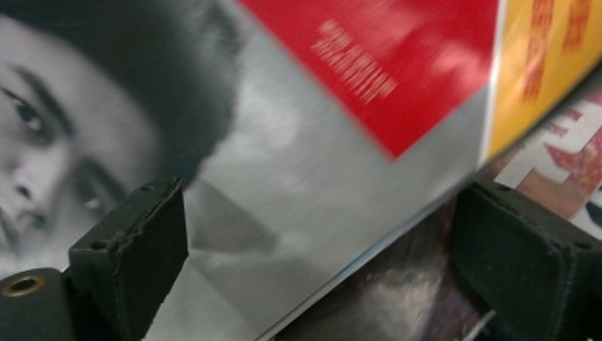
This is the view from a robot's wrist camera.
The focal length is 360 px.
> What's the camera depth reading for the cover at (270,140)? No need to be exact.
0.10 m
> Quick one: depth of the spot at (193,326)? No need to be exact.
0.10 m
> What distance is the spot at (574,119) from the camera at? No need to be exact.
0.11 m
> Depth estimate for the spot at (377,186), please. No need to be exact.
0.10 m
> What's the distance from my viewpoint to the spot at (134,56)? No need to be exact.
0.11 m
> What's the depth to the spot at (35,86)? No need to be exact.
0.11 m
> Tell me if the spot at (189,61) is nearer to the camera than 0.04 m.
no
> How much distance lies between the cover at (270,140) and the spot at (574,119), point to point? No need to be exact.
0.10 m
